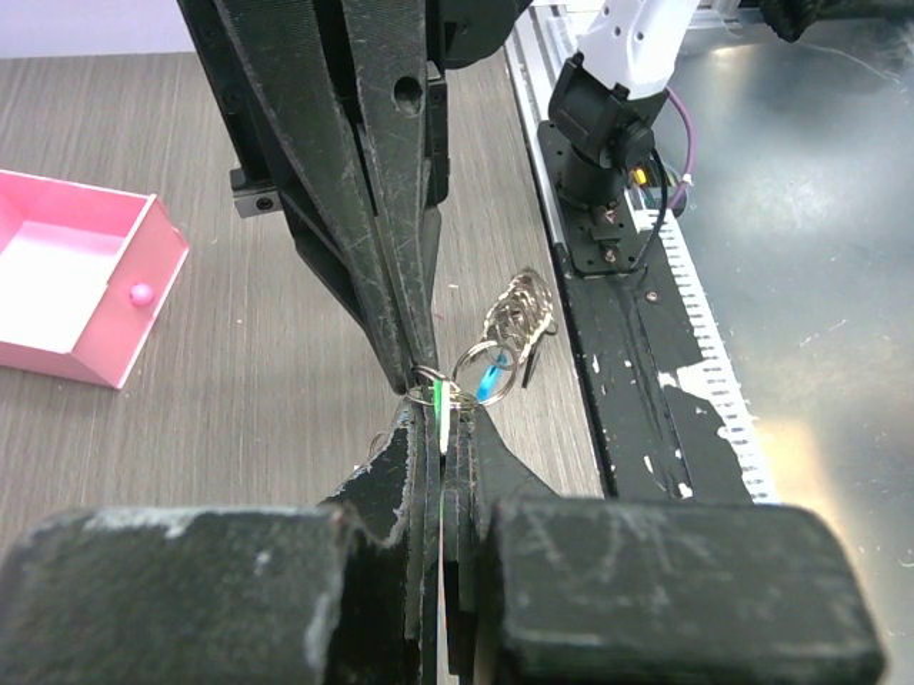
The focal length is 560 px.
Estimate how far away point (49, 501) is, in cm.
42.1
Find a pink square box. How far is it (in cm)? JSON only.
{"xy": [90, 256], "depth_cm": 51.6}
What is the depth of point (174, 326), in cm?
49.1
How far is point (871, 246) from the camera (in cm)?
55.2
